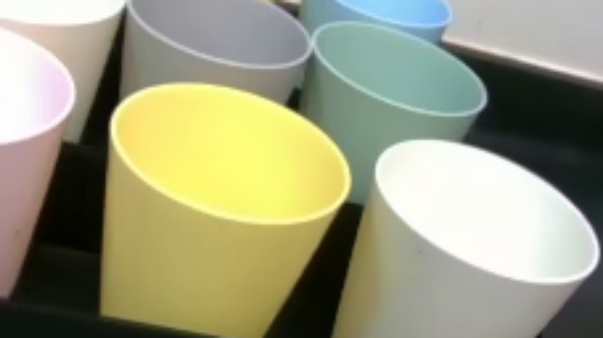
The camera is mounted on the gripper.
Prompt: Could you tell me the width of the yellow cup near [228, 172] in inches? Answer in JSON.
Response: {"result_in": 2.8}

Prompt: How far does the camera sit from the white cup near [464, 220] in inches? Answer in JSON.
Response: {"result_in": 13.6}

